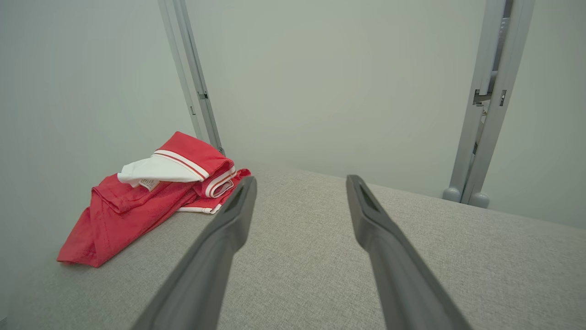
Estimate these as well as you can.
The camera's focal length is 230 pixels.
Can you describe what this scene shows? A crumpled red and white piece of fabric lies on a speckled grey surface. Pale panels with metal posts stand behind it. Two dark gripper fingers reach in from the bottom of the view.
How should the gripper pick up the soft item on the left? Pinch a raised fold of the fabric and lift it slowly so that it doesn't slip or snag.
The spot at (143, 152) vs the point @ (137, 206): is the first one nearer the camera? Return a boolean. False
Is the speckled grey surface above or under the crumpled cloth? Under
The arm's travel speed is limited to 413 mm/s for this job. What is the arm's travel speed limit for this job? The arm's travel speed limit is 413 mm/s.
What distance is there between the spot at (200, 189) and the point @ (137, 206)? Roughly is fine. Close to 4 inches.
